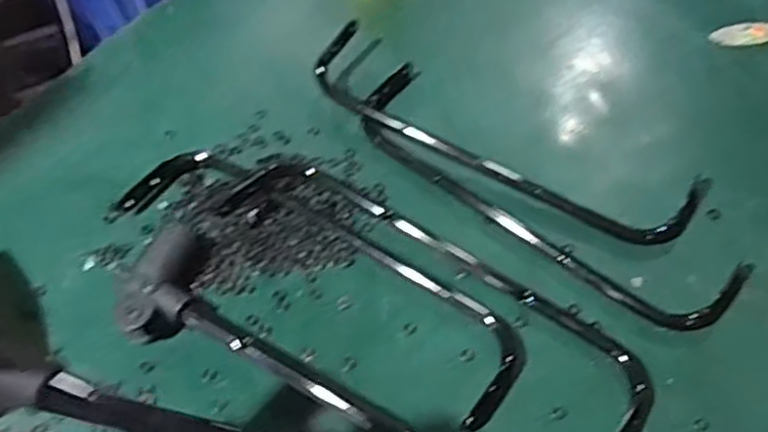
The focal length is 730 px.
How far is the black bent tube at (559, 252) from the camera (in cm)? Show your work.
Opposite edges: (366, 99), (727, 311)
Physical span ≈ 35.1 cm
Span in the image = √((727 − 366)² + (311 − 99)²) = 419 px
Distance = focal length × physical span / span in the image = 730 × 35.1 / 419 = 61.2 cm
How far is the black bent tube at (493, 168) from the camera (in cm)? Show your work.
Opposite edges: (319, 54), (689, 223)
Physical span ≈ 35.5 cm
Span in the image = √((689 − 319)² + (223 − 54)²) = 407 px
Distance = focal length × physical span / span in the image = 730 × 35.5 / 407 = 63.7 cm
